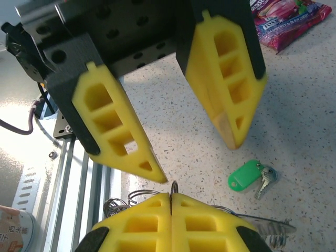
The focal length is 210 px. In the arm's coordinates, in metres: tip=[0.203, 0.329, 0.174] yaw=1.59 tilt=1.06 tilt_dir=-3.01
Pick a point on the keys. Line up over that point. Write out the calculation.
Keys: at (246, 176)
Going straight down, the gripper lands at: (200, 240)
Offset right in the picture: about 0.062 m
Offset up in the picture: about 0.067 m
Picture right, in the arm's axes = (cos(yaw), sin(yaw)) = (cos(1.59), sin(1.59)) = (-0.019, 1.000)
Picture up, in the arm's axes = (-sin(yaw), cos(yaw)) = (-1.000, -0.019)
Move = offset right * picture right + offset up * picture up = 0.062 * (-0.019, 1.000) + 0.067 * (-1.000, -0.019) = (-0.068, 0.061) m
New position = tip + move = (0.203, 0.329) + (-0.068, 0.061) = (0.135, 0.390) m
Distance to move = sqrt((-0.068)^2 + 0.061^2) = 0.091 m
Lined up already (within 0.02 m)? 0.091 >= 0.02, so no
